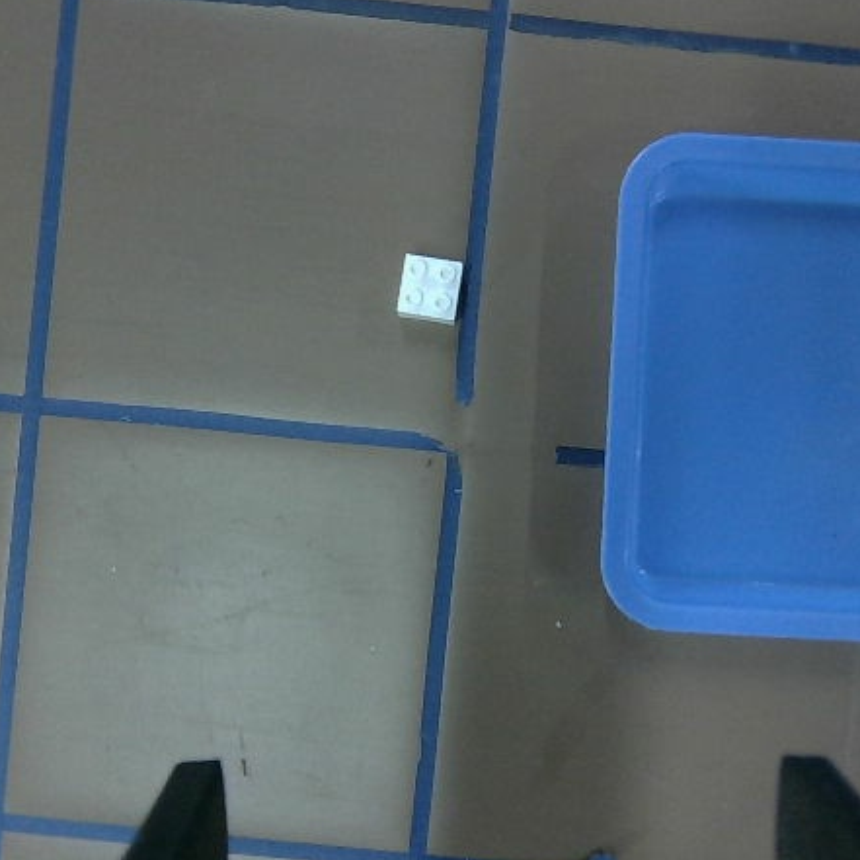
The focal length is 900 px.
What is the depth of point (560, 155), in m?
0.512
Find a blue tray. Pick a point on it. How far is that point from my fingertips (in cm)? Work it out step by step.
Where the fingertips would meet: pixel (506, 768), depth ≈ 16.0 cm
Blue tray: pixel (831, 459), depth ≈ 51.1 cm
Ahead = object depth − fingertip depth = 51.1 − 16.0 = 35.1 cm
Right of the fingertips ≈ 21.1 cm
Down from the fingertips ≈ -4.9 cm
Total distance = √(ahead² + right² + down²) = √(35.1² + 21.1² + (-4.9)²) = 41.2 cm
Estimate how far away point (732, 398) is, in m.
0.511
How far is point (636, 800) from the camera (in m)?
0.513
